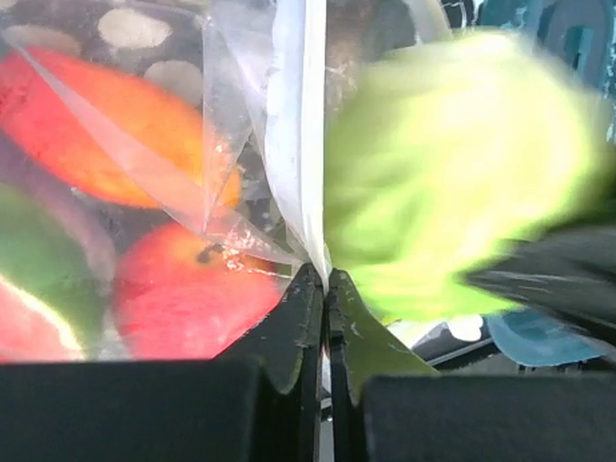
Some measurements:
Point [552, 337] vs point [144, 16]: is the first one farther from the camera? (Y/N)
Y

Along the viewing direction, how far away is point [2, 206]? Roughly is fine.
around 24 cm

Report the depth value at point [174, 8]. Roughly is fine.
around 26 cm

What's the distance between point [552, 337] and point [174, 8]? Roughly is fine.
around 32 cm

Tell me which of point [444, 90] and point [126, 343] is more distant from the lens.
point [126, 343]

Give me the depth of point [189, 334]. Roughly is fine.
around 27 cm

